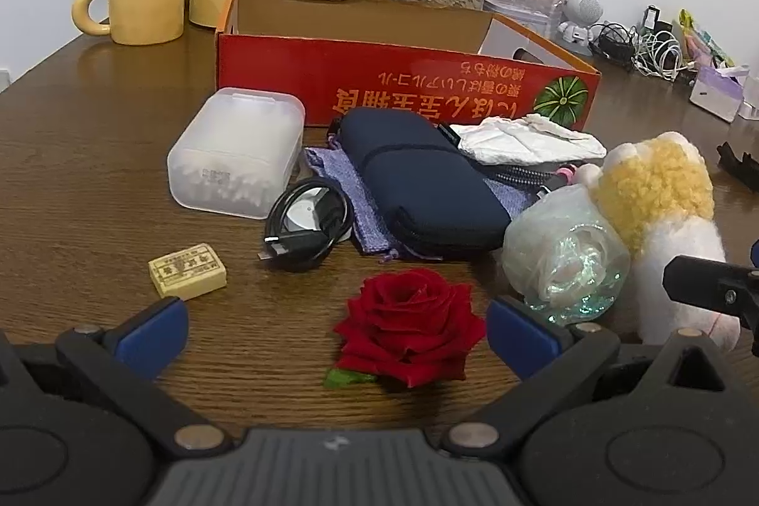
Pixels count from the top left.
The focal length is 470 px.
The frosted translucent plastic box at pixel (231, 163) lies at roughly 0.239 m from the camera.
The real width of the frosted translucent plastic box at pixel (231, 163) is roughly 0.065 m.
